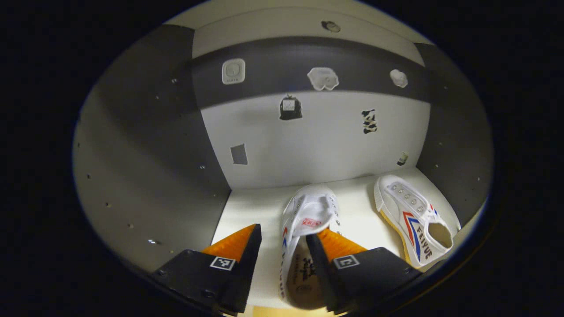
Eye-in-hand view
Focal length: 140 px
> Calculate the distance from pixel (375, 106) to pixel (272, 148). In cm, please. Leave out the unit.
20.6
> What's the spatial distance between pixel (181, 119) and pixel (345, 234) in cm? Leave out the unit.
30.3
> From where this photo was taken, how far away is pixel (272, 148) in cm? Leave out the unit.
24.3
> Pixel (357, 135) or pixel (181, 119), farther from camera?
pixel (357, 135)
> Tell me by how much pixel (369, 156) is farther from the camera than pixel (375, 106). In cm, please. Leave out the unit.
5.8
